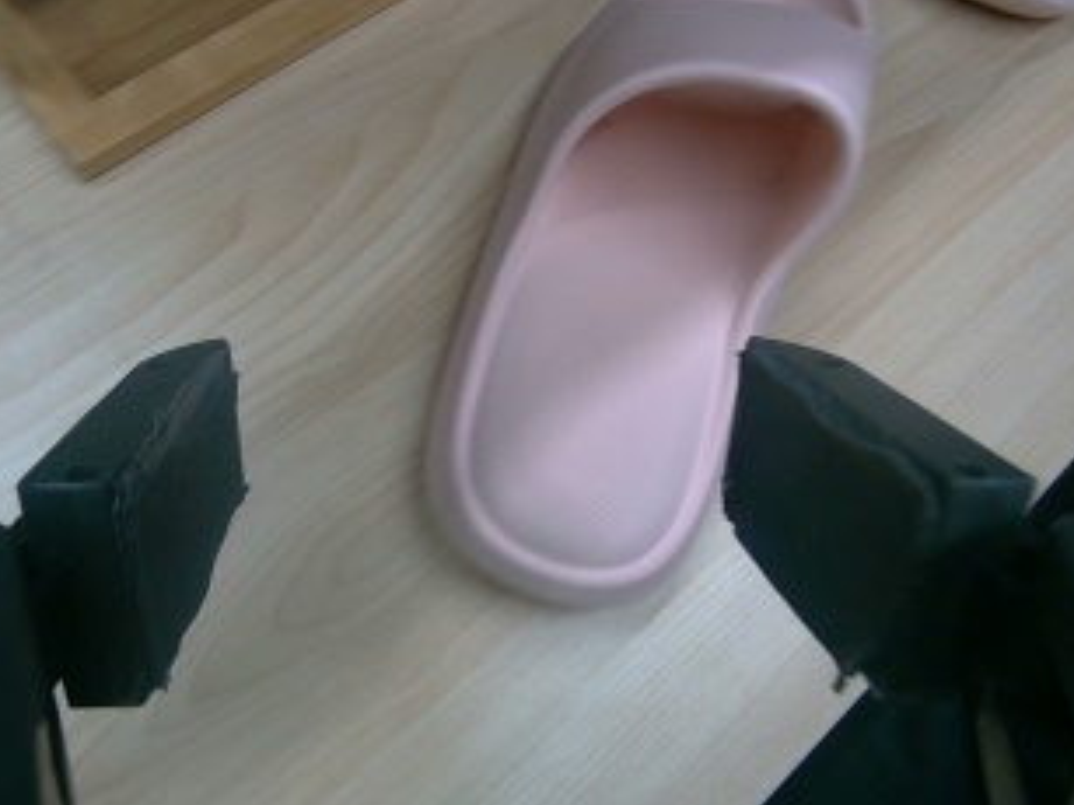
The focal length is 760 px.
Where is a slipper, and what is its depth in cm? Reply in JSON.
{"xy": [683, 176], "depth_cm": 26.8}
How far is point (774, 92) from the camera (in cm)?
20.9
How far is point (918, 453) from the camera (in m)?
0.074
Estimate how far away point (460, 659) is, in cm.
22.8
